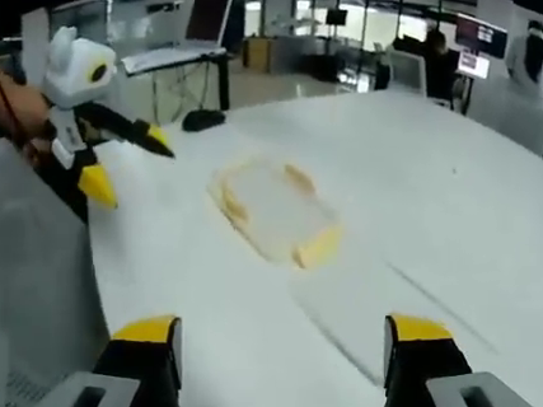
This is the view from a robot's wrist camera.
Question: Which is farther out, the spot at pixel (131, 13) or the container seen at (274, 207)? Tell me briefly.
Answer: The spot at pixel (131, 13) lies farther out.

Question: depth of the spot at pixel (57, 146)
Tell me briefly.
Answer: About 20.2 centimetres.

Question: Q: distance between the container seen at (274, 207) and the spot at pixel (57, 146)? Tell me briefly.
Answer: Just about 26.6 centimetres.

Question: Which of these is closer to the viewer: the spot at pixel (324, 41) or the spot at pixel (282, 113)? Tell me briefly.
Answer: I'd say the spot at pixel (282, 113).

Question: From the viewpoint of this shot, is the spot at pixel (508, 126) under 500 centimetres away?
Answer: Yes.

Question: the depth at the spot at pixel (213, 265)? Tell me briefly.
Answer: 26.8 centimetres or so.

Question: how far away is the spot at pixel (216, 243) from the camera in this shot
Tell me briefly.
Answer: It's 29.3 centimetres away.

